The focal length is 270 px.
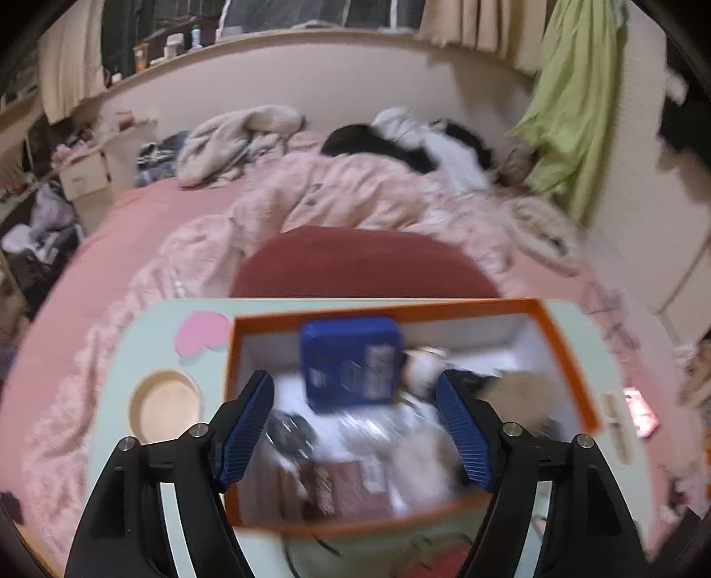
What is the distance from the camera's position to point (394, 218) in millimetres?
484

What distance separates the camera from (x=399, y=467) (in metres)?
0.143

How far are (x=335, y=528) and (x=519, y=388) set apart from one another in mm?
124

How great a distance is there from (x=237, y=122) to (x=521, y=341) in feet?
3.519

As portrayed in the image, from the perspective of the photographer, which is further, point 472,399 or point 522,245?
point 522,245

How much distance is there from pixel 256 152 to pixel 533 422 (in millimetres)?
1086

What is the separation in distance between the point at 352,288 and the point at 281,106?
0.975m

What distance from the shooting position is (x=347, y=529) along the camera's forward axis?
9.1 centimetres

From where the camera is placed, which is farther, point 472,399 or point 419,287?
point 419,287

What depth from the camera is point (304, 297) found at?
0.268 metres

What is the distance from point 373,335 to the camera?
15.9cm

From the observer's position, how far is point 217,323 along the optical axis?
9.23 inches

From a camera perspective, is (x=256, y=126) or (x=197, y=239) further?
(x=256, y=126)

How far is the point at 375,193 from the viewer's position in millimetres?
474

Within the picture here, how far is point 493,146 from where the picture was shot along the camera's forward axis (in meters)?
1.014

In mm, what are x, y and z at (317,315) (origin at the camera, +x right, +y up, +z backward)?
(-23, -8, -169)

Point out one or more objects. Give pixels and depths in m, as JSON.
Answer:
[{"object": "pink bed", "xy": [147, 222], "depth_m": 0.669}, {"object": "blue tin", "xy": [351, 362], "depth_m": 0.164}, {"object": "orange box", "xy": [573, 378], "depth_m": 0.151}]

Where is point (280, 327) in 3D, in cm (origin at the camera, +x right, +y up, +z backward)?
(-4.9, -1.6, -17.4)
